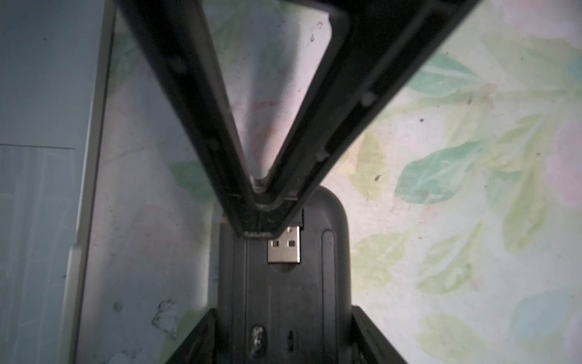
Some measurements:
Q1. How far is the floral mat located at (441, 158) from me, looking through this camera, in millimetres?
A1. Roughly 101 millimetres.

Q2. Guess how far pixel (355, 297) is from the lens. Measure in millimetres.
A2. Its depth is about 97 millimetres.

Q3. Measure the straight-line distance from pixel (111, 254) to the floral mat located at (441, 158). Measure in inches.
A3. My estimate is 6.6 inches.

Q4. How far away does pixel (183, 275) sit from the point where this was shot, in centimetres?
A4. That's 9.7 centimetres.

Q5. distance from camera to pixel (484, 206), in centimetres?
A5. Looks like 9.9 centimetres.

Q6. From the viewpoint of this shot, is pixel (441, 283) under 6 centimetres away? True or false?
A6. False.

